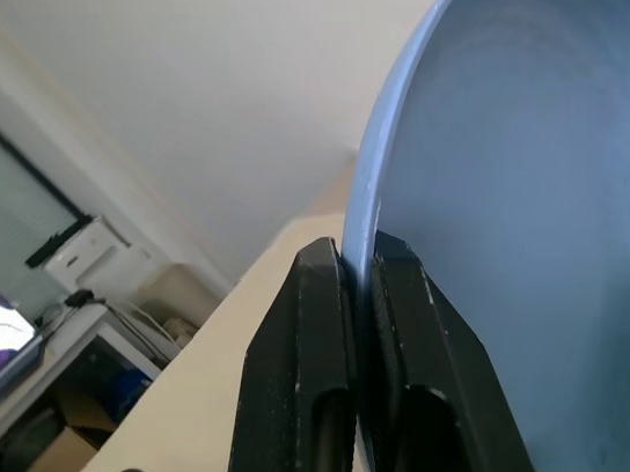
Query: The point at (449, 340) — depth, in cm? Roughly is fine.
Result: The point at (449, 340) appears at a camera distance of 7cm.
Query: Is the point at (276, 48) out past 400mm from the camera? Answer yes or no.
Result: yes
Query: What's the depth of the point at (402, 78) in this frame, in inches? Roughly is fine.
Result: The camera is separated from the point at (402, 78) by 3in.
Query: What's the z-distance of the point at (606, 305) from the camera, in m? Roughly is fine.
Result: The range from the camera to the point at (606, 305) is 0.18m.
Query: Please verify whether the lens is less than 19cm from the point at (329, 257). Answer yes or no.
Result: yes
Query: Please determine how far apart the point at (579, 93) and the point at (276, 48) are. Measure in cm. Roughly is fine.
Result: As the crow flies, the point at (579, 93) to the point at (276, 48) is 72cm.
